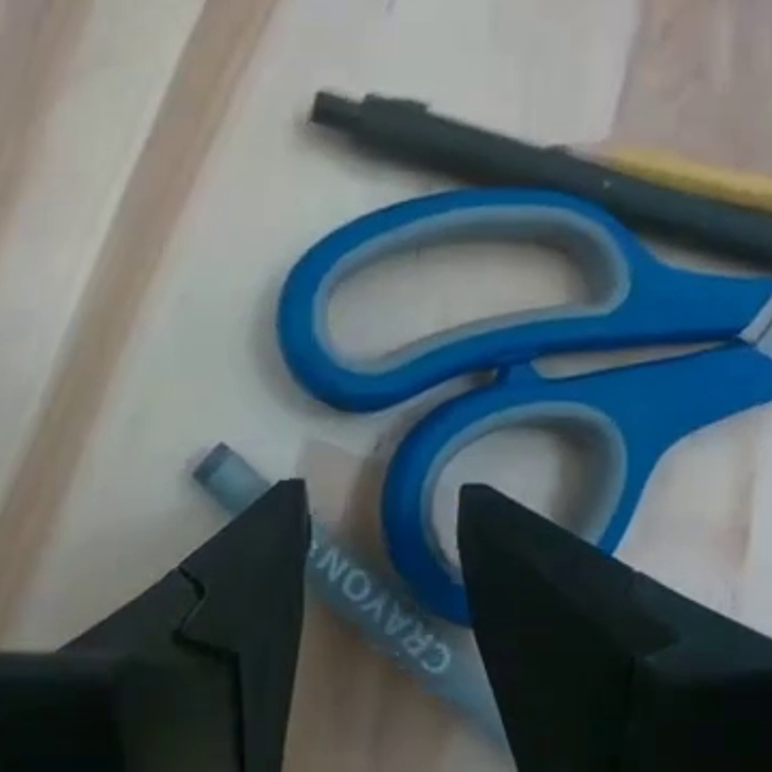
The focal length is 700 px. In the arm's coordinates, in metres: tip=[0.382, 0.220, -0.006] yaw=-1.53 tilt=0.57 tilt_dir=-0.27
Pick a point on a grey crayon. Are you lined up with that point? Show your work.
Grey crayon: at (365, 601)
Going straight down, the gripper lands at: (382, 508)
Error right in the picture ~ -0.003 m
Error up in the picture ~ -0.014 m
Picture right, in the arm's axes = (cos(yaw), sin(yaw)) = (cos(-1.53), sin(-1.53)) = (0.041, -0.999)
Picture up, in the arm's axes = (-sin(yaw), cos(yaw)) = (0.999, 0.041)
Move = error right * picture right + error up * picture up = -0.003 * (0.041, -0.999) + (-0.014) * (0.999, 0.041) = (-0.014, 0.002) m
Goal = tip + move = (0.382, 0.220) + (-0.014, 0.002) = (0.368, 0.222) m
Length of the move = sqrt((-0.014)**2 + 0.002**2) = 0.014 m
Lined up (within 0.02 m)? 0.014 < 0.02, so yes
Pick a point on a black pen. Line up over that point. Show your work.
Black pen: at (595, 183)
Going straight down, the gripper lands at: (382, 508)
Error right in the picture ~ 0.045 m
Error up in the picture ~ 0.061 m
Picture right, in the arm's axes = (cos(yaw), sin(yaw)) = (cos(-1.53), sin(-1.53)) = (0.041, -0.999)
Picture up, in the arm's axes = (-sin(yaw), cos(yaw)) = (0.999, 0.041)
Move = error right * picture right + error up * picture up = 0.045 * (0.041, -0.999) + 0.061 * (0.999, 0.041) = (0.063, -0.042) m
Goal = tip + move = (0.382, 0.220) + (0.063, -0.042) = (0.445, 0.178) m
Length of the move = sqrt(0.063**2 + (-0.042)**2) = 0.076 m
Already lined up (within 0.02 m)? 0.076 >= 0.02, so no
